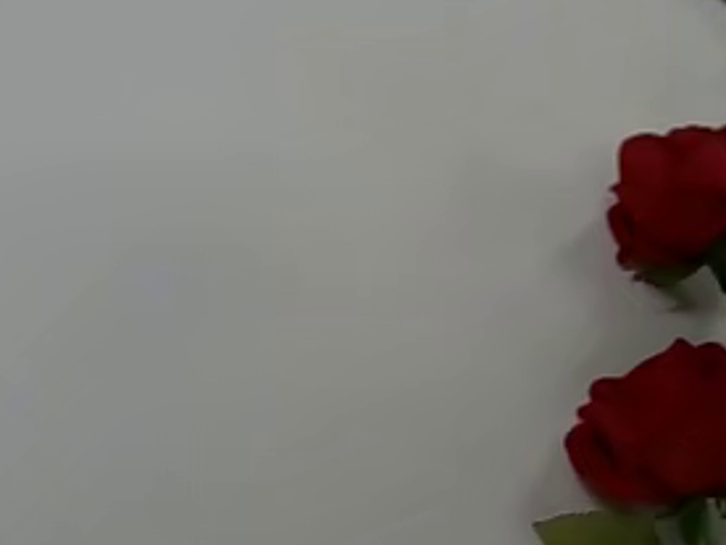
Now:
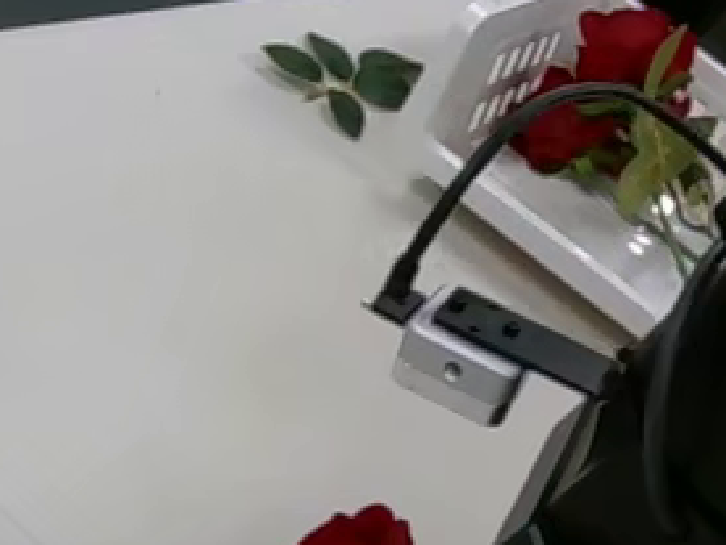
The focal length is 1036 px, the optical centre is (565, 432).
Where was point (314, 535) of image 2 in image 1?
[652, 360]
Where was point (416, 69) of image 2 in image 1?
out of view
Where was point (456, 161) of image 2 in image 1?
out of view
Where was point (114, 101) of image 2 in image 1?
out of view
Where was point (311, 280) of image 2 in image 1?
hidden
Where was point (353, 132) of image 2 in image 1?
out of view
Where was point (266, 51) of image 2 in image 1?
out of view
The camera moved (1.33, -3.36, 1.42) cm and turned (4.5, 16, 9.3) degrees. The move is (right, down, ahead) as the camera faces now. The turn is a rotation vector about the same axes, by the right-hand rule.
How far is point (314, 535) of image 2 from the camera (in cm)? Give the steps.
Same point in image 1: (652, 360)
Lens distortion: small
Corrected for the turn = (652, 360) rotated by (-4.5, -16, -9.3) degrees = (355, 452)
Shift in y = 452 - 535 = -83 px
Pixels from centre = 452 - 432 = 20 px
Depth = (focal length * move down - pixels from centre * move ahead) / shift = (1036 * (-3.36) - 20 * 1.42) / (-83) = (-3480.96 - 28.4) / (-83) = -3509.36 / (-83) = 42.3 cm
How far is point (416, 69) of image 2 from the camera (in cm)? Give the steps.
Same point in image 1: out of view, so can't triangulate
Depth: about 82.2 cm
